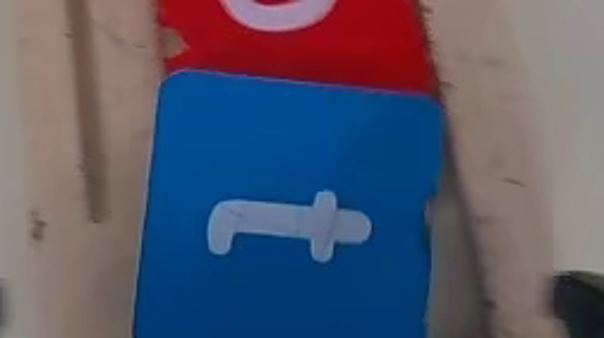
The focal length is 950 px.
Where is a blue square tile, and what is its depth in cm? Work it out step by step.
Position in the image: (286, 264)
Opposite edges: (147, 212), (428, 240)
Apparent size = √((428 − 147)² + (240 − 212)²) = 282 px
Physical size ≈ 3.1 cm
Depth = focal length × physical size / apparent size = 950 × 3.1 / 282 = 10.4 cm
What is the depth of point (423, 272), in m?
0.101
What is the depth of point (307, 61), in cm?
11.7
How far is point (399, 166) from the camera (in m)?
0.104
